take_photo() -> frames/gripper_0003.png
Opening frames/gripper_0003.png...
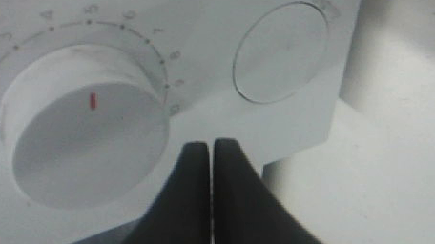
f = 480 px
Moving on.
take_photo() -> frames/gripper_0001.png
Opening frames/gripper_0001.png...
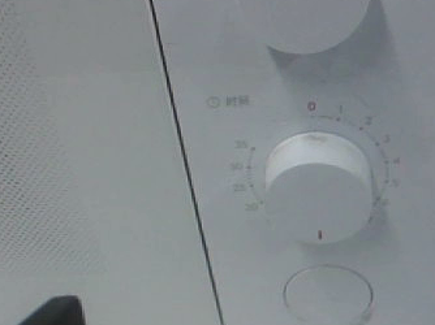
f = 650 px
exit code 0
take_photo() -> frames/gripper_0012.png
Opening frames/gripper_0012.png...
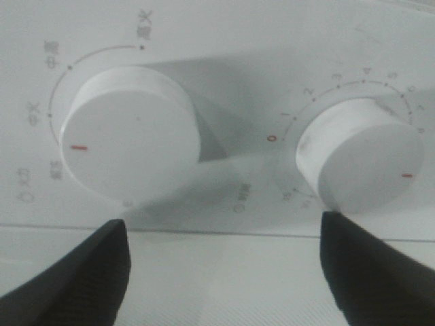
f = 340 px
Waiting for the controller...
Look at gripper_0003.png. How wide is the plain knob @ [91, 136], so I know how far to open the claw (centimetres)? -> 3.3
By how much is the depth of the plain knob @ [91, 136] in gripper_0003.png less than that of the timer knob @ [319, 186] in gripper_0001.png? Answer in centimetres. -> 10.7
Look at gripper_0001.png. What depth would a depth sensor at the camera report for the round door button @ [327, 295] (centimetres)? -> 26.3
